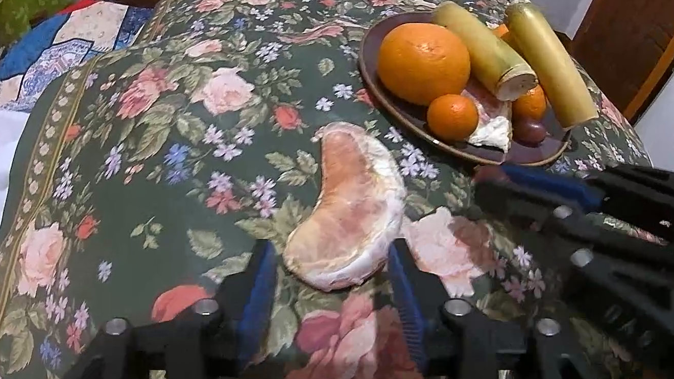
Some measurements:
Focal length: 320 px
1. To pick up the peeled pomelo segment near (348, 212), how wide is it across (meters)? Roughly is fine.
~0.04 meters.
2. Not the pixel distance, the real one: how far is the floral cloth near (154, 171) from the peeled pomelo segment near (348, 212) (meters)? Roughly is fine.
~0.11 meters.
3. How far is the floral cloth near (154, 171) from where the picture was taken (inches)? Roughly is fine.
~6 inches.
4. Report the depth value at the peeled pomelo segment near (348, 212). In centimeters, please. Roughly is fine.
~14 centimeters.
